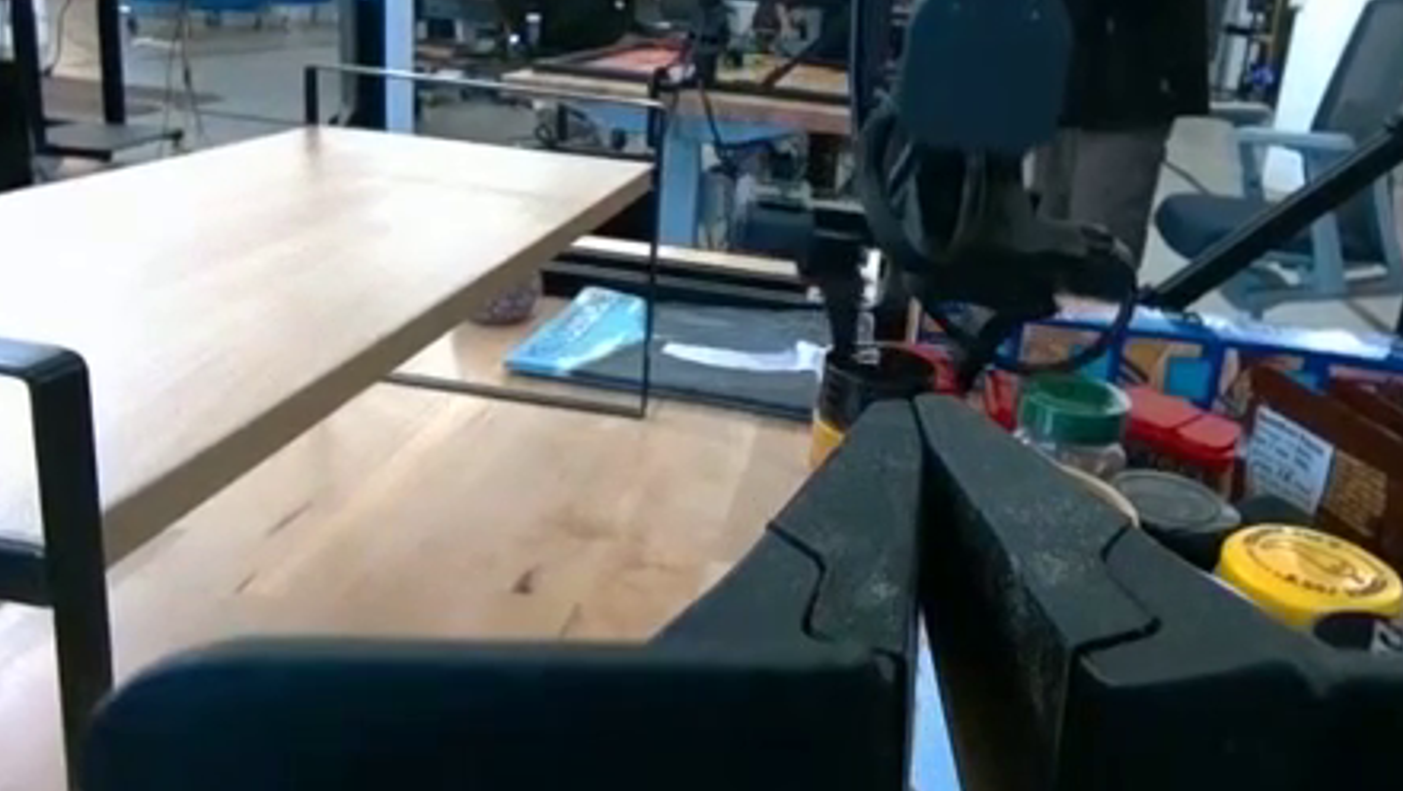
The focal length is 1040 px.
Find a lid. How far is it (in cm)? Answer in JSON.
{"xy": [1072, 409], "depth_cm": 39.2}
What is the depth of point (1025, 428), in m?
0.404
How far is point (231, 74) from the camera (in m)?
4.111
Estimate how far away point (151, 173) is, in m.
0.435
